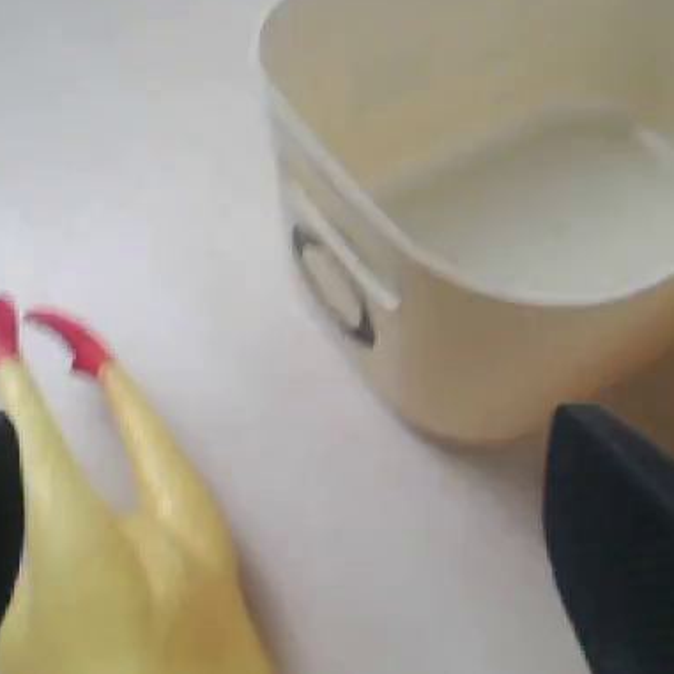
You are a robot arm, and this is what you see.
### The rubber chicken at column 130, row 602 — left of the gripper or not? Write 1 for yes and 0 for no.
1

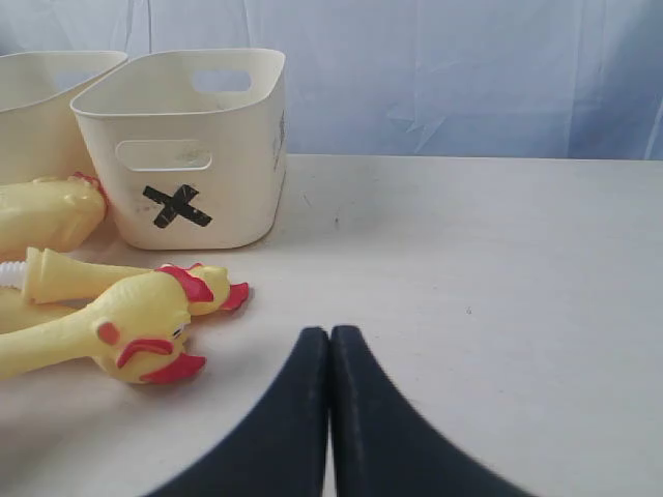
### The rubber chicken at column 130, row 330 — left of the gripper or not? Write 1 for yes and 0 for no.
1

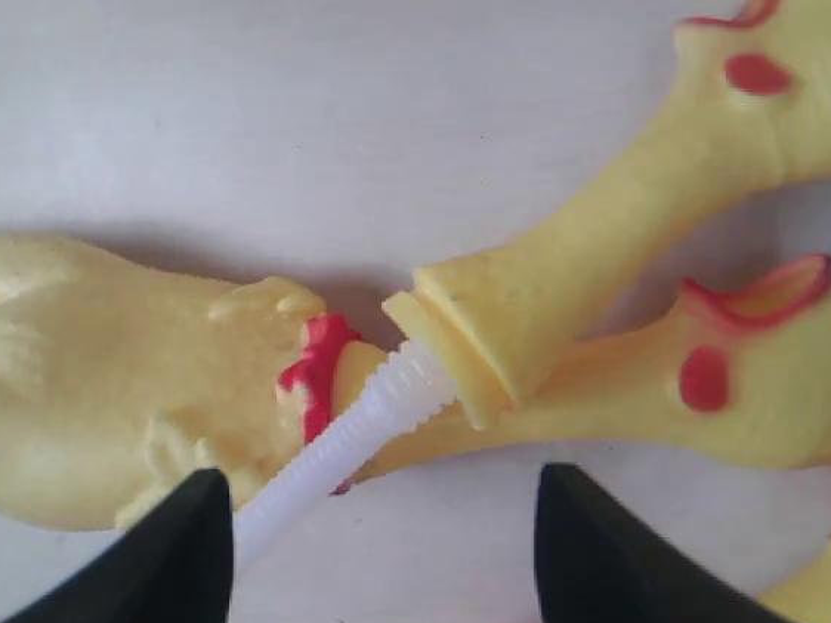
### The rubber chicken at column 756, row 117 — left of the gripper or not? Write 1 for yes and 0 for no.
0

